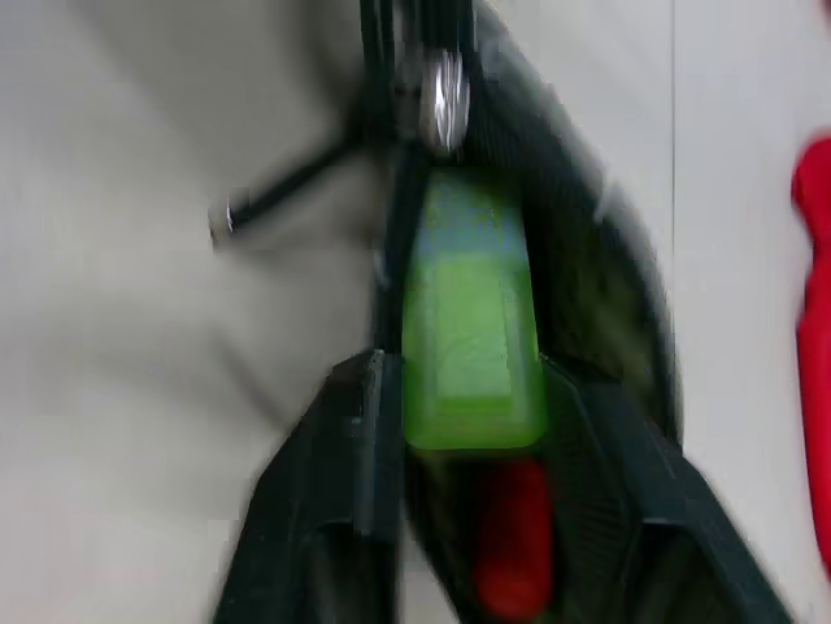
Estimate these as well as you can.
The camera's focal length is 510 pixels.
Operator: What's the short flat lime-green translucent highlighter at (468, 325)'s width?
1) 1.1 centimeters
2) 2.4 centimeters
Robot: 2
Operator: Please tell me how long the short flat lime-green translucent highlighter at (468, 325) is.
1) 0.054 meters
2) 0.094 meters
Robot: 1
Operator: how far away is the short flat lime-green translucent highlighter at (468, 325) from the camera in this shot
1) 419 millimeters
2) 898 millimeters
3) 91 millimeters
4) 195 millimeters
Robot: 3
